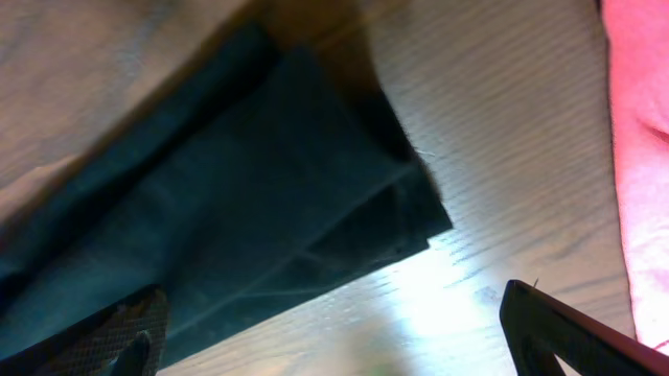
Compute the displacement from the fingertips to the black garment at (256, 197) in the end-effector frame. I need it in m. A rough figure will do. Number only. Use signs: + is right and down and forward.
-0.03, -0.01, +0.06
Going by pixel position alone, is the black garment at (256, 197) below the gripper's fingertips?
no
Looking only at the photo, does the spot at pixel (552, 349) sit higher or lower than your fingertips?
lower
